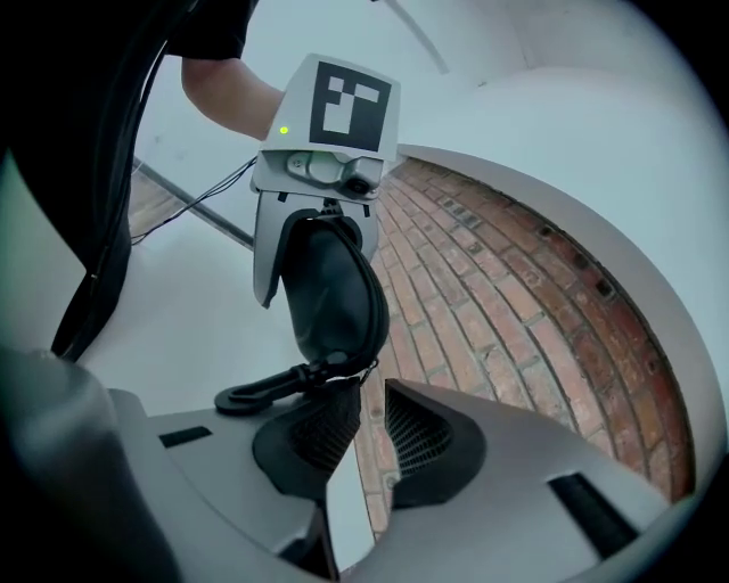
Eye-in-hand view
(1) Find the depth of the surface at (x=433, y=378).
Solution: 339 mm.
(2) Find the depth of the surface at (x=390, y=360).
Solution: 426 mm.
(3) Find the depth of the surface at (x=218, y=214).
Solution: 1103 mm.
